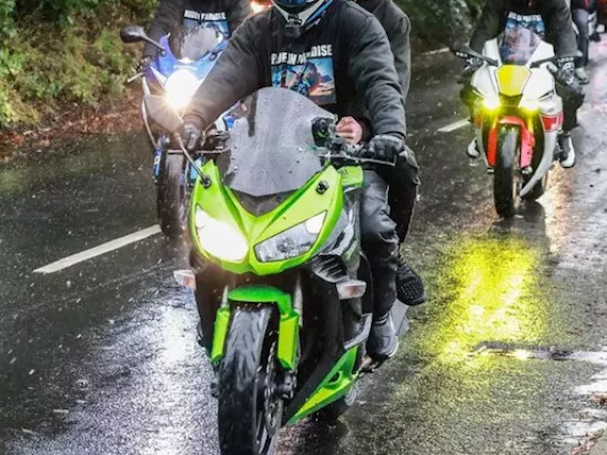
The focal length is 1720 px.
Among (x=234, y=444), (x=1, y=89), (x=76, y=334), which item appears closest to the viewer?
(x=234, y=444)

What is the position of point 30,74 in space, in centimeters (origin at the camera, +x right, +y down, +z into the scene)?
(-290, -162, 1818)

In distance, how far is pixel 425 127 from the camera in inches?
724

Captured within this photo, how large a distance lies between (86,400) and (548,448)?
2.04m

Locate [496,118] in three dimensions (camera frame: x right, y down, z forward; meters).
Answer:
(1.48, -0.84, 13.27)

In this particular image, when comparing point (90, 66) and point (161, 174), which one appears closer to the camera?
point (161, 174)

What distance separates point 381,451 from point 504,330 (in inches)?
94.8

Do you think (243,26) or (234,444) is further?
(243,26)

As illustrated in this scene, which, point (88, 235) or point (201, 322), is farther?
point (88, 235)

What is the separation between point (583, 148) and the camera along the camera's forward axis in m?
17.1

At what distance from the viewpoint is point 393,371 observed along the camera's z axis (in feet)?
27.6

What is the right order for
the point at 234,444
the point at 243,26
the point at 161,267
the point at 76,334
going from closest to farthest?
the point at 234,444 < the point at 243,26 < the point at 76,334 < the point at 161,267

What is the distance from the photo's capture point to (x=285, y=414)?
663cm

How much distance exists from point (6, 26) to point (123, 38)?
7.64 m

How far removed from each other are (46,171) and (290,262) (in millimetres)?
8697

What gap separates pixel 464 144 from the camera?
17066mm

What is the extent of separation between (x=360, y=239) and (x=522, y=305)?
3.26m

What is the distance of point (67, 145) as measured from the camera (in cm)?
1655

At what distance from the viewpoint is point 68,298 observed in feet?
31.9

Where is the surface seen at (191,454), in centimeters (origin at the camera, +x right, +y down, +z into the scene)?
(-45, 91, 691)

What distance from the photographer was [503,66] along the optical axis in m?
13.4

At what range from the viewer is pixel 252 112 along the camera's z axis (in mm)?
6628

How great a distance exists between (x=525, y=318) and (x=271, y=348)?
350cm
